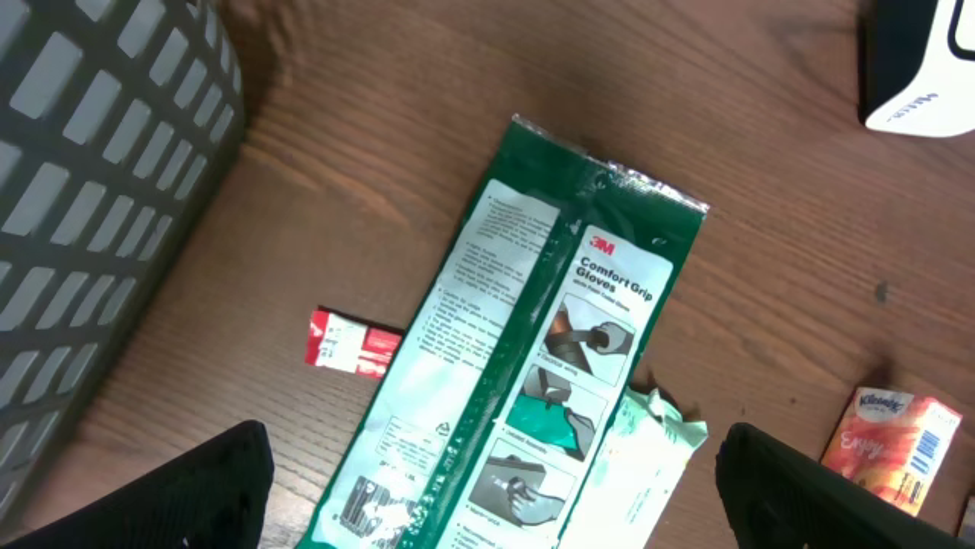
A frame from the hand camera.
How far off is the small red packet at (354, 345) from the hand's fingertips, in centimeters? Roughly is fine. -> Roughly 22 centimeters
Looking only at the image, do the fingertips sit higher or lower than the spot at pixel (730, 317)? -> Lower
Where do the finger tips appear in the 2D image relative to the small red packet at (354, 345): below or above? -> Below
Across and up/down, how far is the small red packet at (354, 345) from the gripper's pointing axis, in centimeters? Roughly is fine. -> Left: 8 centimeters, then down: 10 centimeters
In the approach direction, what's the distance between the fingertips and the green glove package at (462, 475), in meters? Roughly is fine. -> Roughly 0.13 meters
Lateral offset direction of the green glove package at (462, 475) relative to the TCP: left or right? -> Left
